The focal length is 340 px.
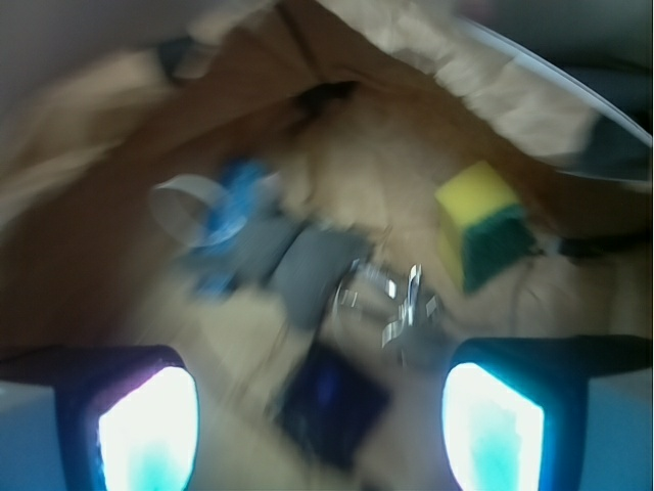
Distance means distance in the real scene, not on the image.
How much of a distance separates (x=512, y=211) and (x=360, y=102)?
103 mm

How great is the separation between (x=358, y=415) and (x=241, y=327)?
0.247ft

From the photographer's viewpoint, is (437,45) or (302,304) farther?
(302,304)

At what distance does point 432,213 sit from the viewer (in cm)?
19.0

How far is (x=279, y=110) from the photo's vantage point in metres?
0.186

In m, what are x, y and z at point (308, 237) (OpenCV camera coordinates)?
(-0.001, -0.006, 0.156)

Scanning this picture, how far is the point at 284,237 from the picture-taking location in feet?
0.504

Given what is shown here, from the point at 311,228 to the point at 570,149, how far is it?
0.340 ft

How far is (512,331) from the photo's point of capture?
0.172 m

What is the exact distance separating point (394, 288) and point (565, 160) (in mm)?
110

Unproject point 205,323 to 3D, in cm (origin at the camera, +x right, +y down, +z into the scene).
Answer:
(-5.7, 4.0, 18.2)

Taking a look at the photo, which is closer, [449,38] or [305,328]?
[449,38]

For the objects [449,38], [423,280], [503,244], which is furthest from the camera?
[423,280]

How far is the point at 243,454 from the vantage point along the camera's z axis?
165mm

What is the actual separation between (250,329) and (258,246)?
0.177 ft

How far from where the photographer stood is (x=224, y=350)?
17.9 centimetres

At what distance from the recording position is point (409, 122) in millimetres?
183

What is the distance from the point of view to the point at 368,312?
0.179 m

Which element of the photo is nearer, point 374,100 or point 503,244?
point 503,244

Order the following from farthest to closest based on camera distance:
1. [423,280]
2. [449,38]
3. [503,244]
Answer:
[423,280] → [503,244] → [449,38]

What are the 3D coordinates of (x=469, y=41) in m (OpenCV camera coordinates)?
(0.043, -0.056, 0.086)

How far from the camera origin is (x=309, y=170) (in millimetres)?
190

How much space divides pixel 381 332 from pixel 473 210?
0.079 metres
